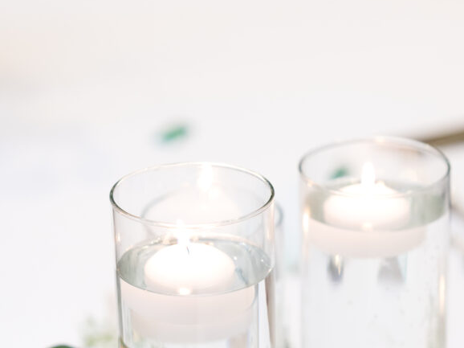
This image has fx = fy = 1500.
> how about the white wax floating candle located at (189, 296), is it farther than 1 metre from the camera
Nope
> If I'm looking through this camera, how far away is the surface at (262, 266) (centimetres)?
86.4 centimetres
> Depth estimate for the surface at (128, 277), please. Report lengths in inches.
33.8 inches
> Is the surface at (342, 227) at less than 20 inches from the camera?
Nope
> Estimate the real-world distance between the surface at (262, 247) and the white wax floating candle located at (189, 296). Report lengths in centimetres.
5.8 centimetres
